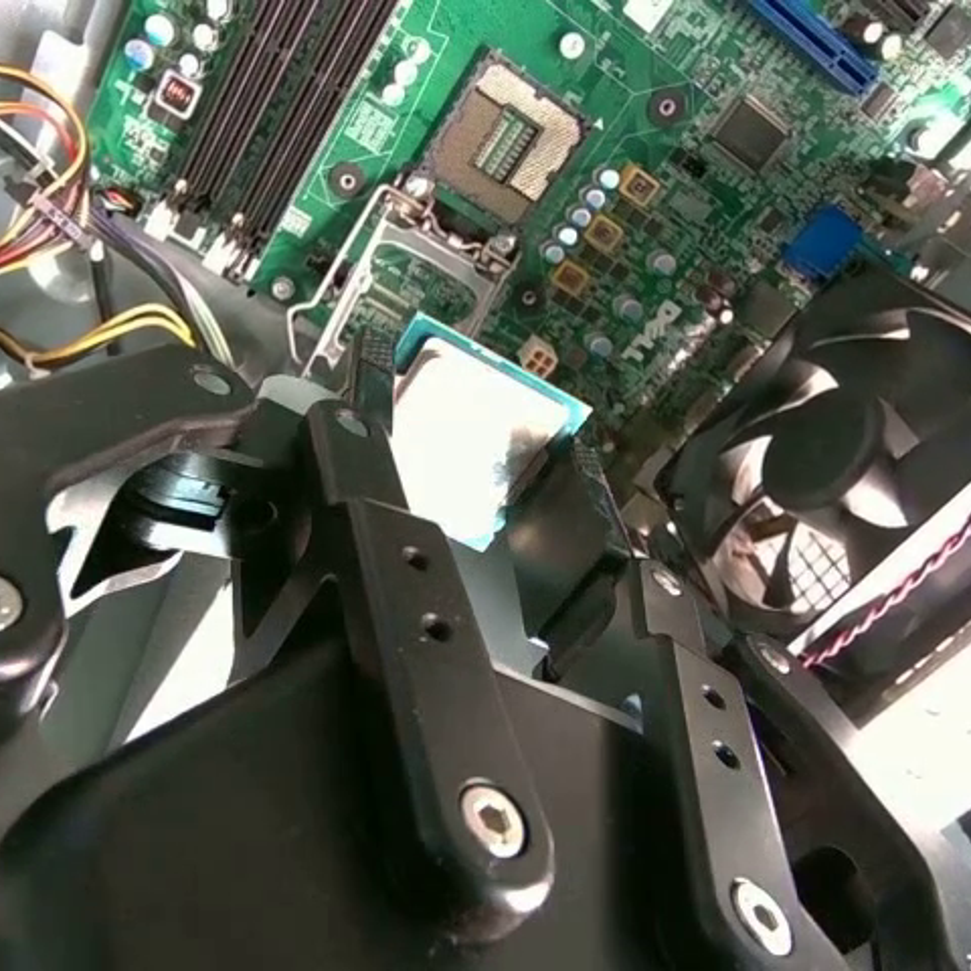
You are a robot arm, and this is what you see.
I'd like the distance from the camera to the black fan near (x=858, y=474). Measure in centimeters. ~19.5 centimeters
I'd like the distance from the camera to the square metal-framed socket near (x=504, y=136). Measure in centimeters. ~25.6 centimeters
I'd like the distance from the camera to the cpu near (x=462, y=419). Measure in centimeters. ~14.6 centimeters
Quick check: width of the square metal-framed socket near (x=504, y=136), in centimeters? ~3.8 centimeters
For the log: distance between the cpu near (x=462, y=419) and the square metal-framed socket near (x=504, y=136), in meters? ~0.150 meters
